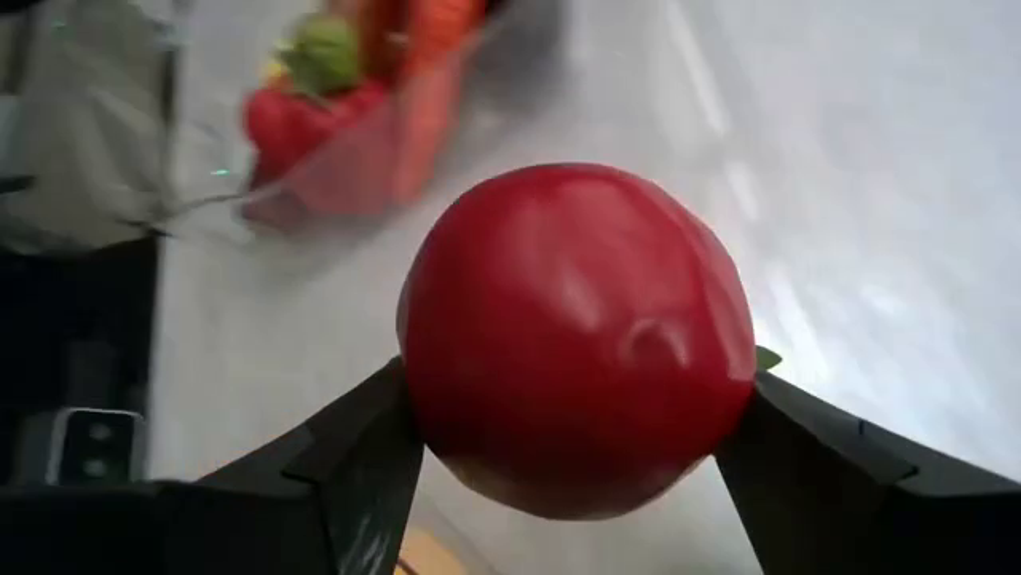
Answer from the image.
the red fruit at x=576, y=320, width About 5.8 centimeters, judging by the image.
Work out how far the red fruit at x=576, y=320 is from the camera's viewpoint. The camera is 7.4 centimeters from the red fruit at x=576, y=320.
